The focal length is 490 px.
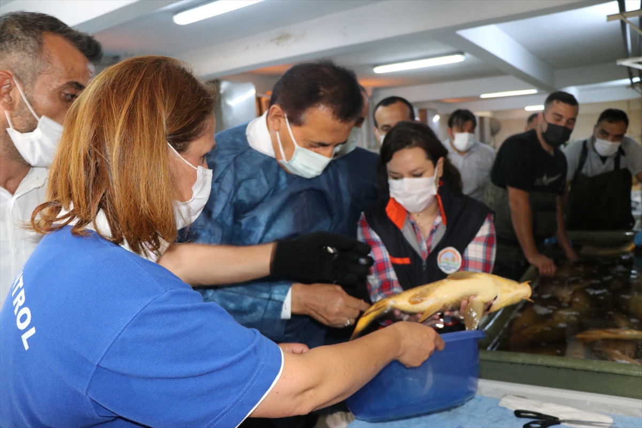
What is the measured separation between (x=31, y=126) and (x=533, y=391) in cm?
188

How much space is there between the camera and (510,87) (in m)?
10.3

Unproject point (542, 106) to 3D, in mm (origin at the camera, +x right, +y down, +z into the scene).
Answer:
(5762, -2801, 12766)

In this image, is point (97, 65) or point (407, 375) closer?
point (407, 375)

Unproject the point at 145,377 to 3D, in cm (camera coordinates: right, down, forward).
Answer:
(-28, 26, 79)

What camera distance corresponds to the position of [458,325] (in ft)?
6.97

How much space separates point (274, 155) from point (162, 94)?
105 cm

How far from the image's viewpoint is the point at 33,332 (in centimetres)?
82

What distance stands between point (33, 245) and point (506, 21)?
13.0 ft

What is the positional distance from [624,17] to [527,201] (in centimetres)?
164

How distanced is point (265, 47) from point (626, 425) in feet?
18.3

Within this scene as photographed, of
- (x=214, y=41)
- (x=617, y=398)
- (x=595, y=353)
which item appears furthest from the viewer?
(x=214, y=41)

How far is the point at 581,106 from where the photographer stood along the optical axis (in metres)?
9.36

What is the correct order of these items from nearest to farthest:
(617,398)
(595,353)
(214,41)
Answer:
(617,398) < (595,353) < (214,41)

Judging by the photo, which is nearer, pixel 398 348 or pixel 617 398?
pixel 398 348

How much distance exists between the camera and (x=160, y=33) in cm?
591

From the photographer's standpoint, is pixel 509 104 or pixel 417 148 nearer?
pixel 417 148

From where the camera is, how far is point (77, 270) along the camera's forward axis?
2.68 ft

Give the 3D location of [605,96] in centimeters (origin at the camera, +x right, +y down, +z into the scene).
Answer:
(596, -247, 1027)

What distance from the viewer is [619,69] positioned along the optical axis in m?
7.71

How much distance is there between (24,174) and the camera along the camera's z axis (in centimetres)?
174

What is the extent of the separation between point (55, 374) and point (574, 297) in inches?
121

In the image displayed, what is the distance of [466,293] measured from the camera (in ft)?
5.86
